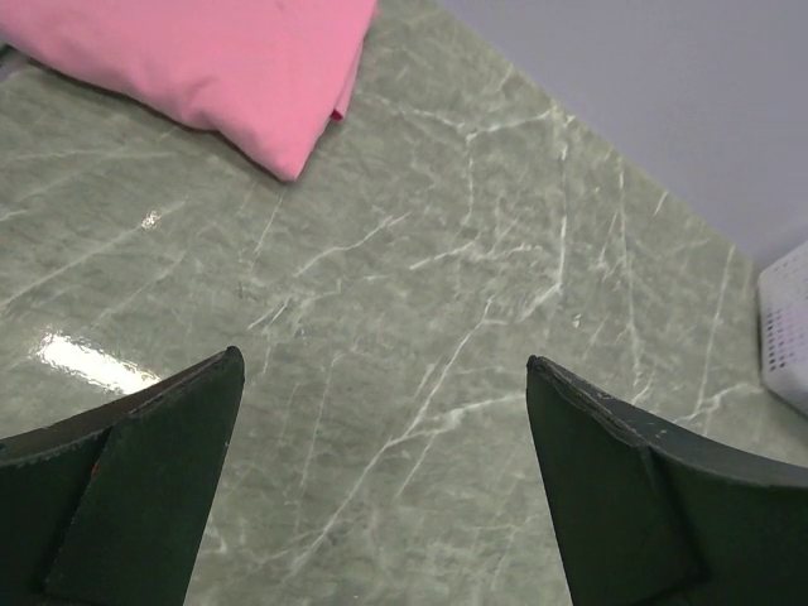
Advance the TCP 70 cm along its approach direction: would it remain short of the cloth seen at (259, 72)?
no
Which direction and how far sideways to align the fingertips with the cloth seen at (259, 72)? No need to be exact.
left 10 cm
